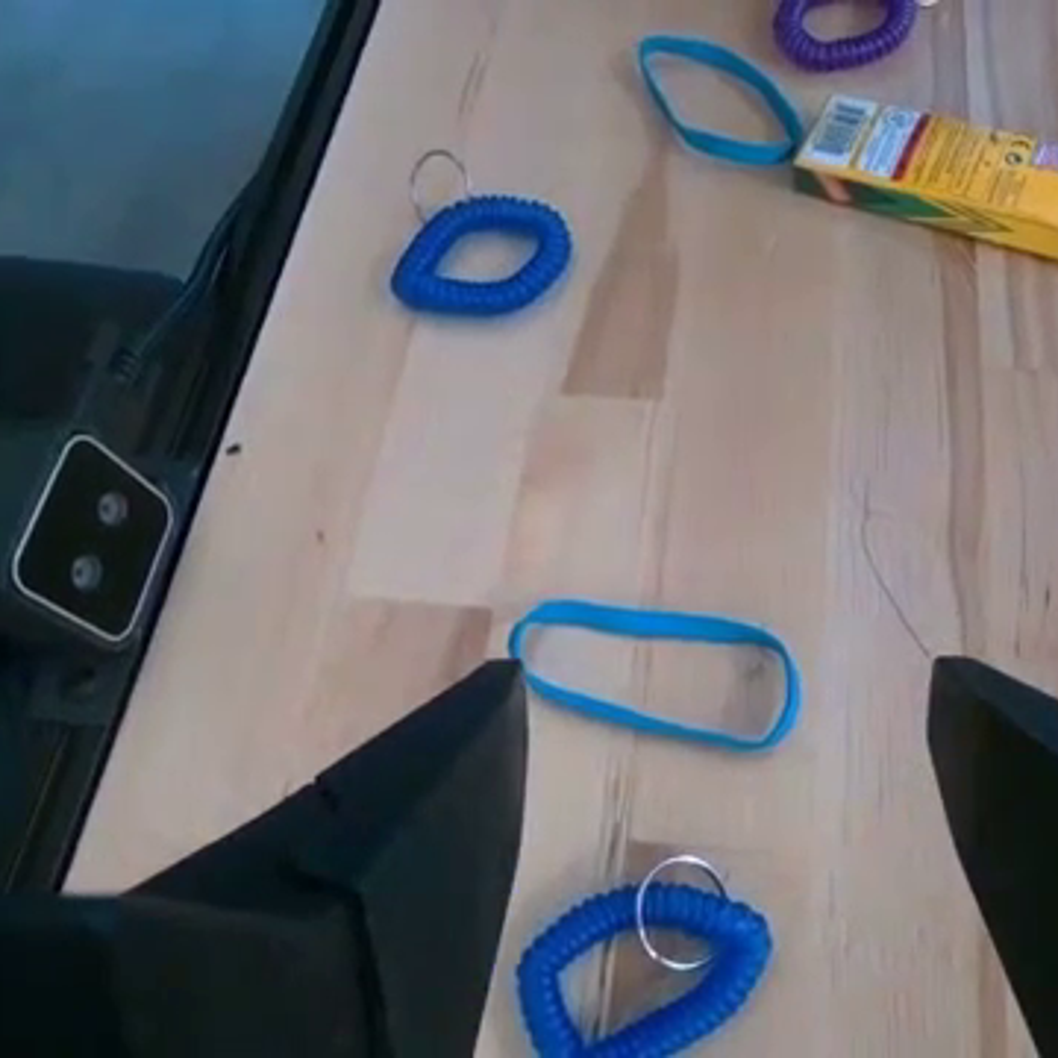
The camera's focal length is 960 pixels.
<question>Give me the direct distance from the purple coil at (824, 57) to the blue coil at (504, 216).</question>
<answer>13.1 centimeters</answer>
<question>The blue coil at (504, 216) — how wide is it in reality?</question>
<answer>5.3 centimeters</answer>
